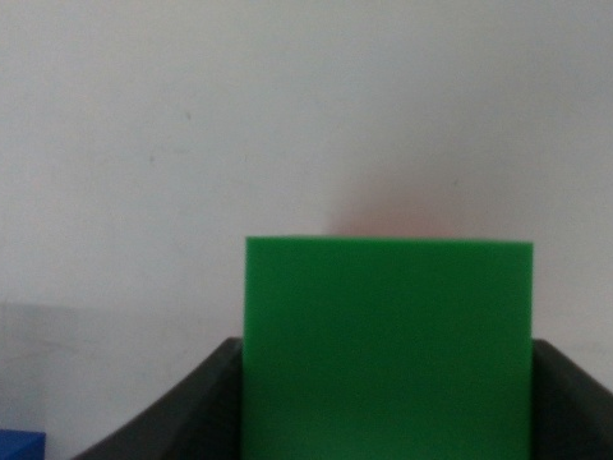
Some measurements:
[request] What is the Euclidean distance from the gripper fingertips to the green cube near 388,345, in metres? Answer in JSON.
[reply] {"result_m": 0.017}
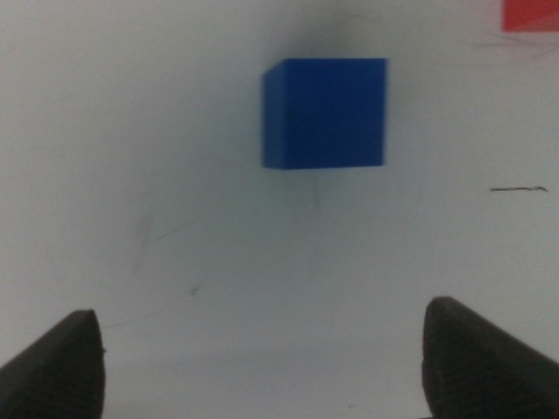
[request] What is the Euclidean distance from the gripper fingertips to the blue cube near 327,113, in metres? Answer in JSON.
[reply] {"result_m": 0.144}
